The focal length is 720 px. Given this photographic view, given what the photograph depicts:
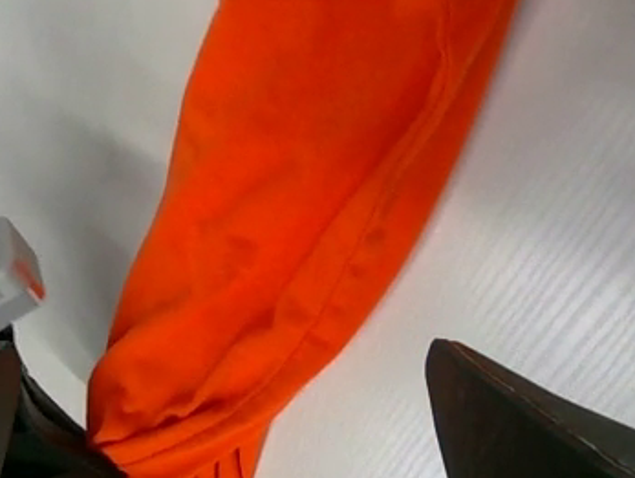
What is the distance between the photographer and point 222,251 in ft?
0.98

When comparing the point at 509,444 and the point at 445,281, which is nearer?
the point at 509,444

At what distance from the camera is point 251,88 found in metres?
0.27

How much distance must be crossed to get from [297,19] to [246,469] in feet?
0.74

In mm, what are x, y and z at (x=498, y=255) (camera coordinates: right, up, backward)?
(63, -6, -261)

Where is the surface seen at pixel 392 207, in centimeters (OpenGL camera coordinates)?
(2.6, 1.1, -26.2)

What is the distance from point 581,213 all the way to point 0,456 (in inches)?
7.50

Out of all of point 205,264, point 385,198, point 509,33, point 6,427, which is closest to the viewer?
point 6,427

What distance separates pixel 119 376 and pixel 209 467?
66 millimetres

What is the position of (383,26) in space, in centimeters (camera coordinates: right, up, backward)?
(2.0, 6.8, -23.8)

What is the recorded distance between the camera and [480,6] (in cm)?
21.8

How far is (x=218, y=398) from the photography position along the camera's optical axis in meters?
0.33

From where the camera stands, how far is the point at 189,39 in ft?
1.00

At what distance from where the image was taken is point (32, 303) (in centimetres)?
25.9

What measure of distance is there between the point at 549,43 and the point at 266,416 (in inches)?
7.57

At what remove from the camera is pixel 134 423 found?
1.174 ft

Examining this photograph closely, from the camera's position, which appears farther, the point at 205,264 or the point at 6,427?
the point at 205,264

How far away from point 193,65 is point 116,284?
135mm

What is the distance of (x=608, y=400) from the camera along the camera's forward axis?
0.26 m

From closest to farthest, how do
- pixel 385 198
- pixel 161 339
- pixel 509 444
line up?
pixel 509 444 → pixel 385 198 → pixel 161 339

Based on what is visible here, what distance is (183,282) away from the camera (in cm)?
32.0

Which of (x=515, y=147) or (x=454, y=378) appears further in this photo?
(x=515, y=147)

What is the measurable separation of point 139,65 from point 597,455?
281mm
